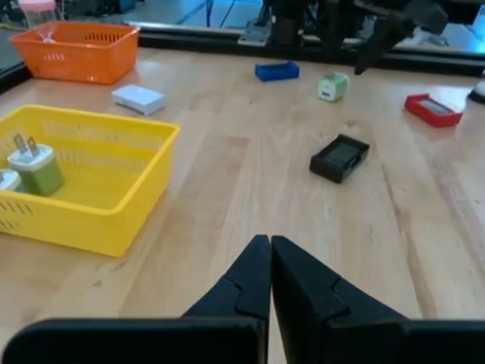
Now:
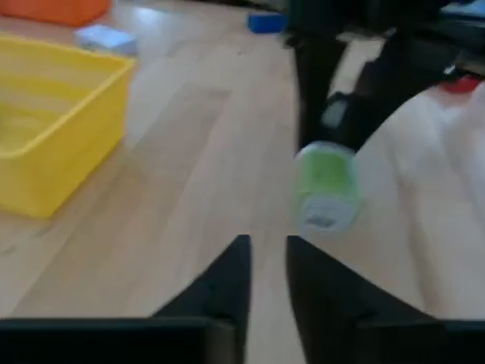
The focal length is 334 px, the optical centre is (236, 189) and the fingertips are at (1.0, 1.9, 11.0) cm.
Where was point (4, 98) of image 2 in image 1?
[69, 157]
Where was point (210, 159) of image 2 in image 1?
[239, 202]
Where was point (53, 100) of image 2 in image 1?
[111, 158]
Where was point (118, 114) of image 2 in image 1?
[167, 169]
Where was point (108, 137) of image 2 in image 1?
[160, 188]
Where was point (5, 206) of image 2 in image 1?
[87, 249]
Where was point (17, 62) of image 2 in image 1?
[83, 130]
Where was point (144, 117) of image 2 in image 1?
[180, 167]
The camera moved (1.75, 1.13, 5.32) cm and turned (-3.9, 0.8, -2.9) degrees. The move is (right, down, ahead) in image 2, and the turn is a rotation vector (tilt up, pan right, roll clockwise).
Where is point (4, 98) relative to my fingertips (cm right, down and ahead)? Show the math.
In image 1: (69, 157)
Lens distortion: small
Corrected for the turn = (69, 157) rotated by (3.9, -0.8, 2.9) degrees = (64, 125)
Parallax in x = 64 − 4 = 60 px
Pixels from centre = 64 − 236 = -172 px
Depth = (focal length × move right − pixels from centre × move ahead) / parallax = (334 × 1.75 − (-172) × 5.32) / 60 = (584.5 − (-915.04)) / 60 = 1499.54 / 60 = 25.0 cm
Right of the camera ≈ -17.6 cm
Down from the camera ≈ -6.9 cm
Offset = (right, down, depth) − fingertips = (-17.6, -6.9, 25.0) − (1.0, 1.9, 11.0) = (-18.6, -8.8, 14.0) cm
Between the fingers? no
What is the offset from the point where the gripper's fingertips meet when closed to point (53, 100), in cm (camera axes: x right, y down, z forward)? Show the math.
In image 1: (111, 158)
Lens distortion: small
Corrected for the turn = (111, 158) rotated by (3.9, -0.8, 2.9) degrees = (107, 128)
Parallax in x = 107 − 53 = 54 px
Pixels from centre = 107 − 236 = -129 px
Depth = (focal length × move right − pixels from centre × move ahead) / parallax = (334 × 1.75 − (-129) × 5.32) / 54 = (584.5 − (-686.28)) / 54 = 1270.78 / 54 = 23.5 cm
Right of the camera = (x − centre x) × depth / focal length = (53 − 236) × 23.5 / 334 = -12.9 cm
Down from the camera = (y − centre y) × depth / focal length = (100 − 189) × 23.5 / 334 = -6.3 cm
Offset = (right, down, depth) − fingertips = (-12.9, -6.3, 23.5) − (1.0, 1.9, 11.0) = (-13.9, -8.2, 12.5) cm
Between the fingers? no
